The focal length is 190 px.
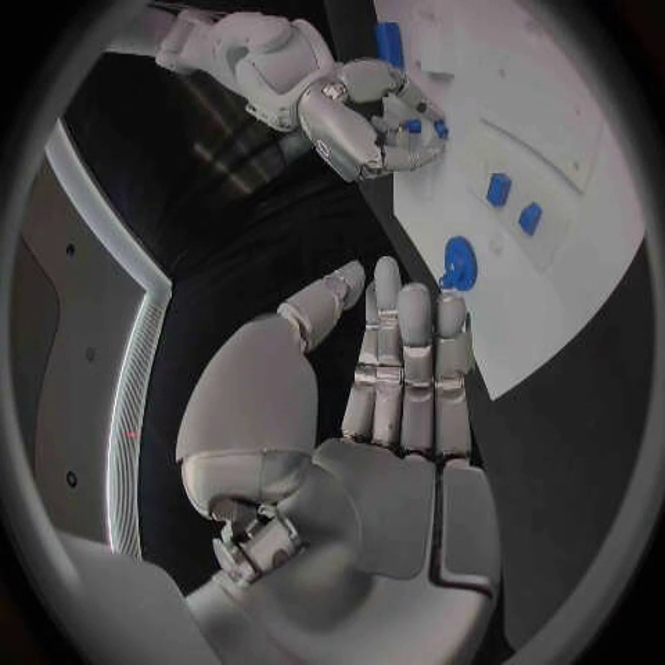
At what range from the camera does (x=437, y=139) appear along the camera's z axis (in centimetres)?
15.9
